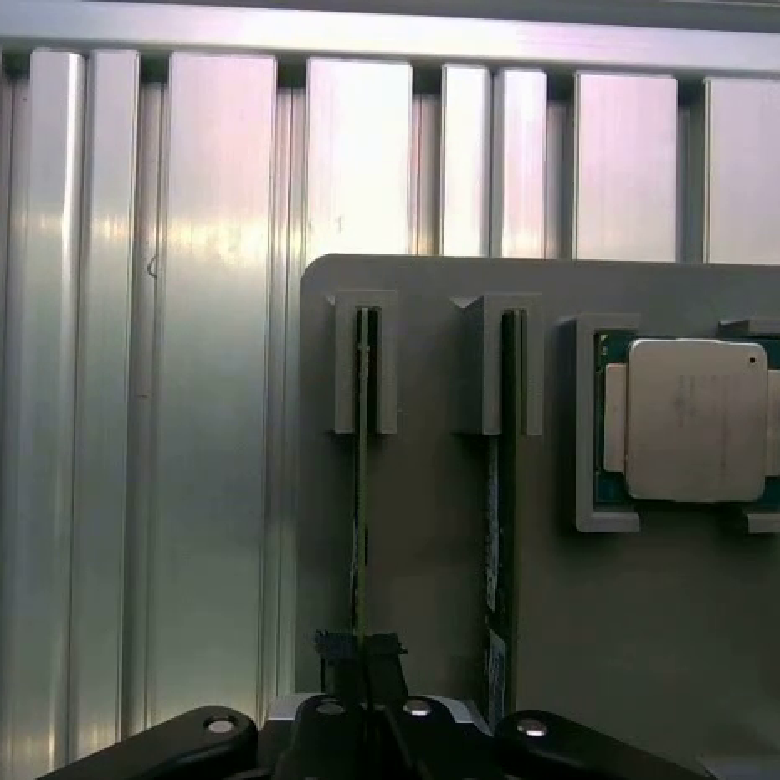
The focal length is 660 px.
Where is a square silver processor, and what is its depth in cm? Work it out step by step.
Location: (698, 436)
Opposite edges: (695, 501), (699, 340)
Span in the image = √((699 − 695)² + (501 − 340)²) = 161 px
True span ≈ 4.2 cm
Distance = focal length × true span ÷ span in the image = 660 × 4.2 ÷ 161 = 17.2 cm
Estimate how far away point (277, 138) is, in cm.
19.4
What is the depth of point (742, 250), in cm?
19.5
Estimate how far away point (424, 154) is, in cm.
19.6
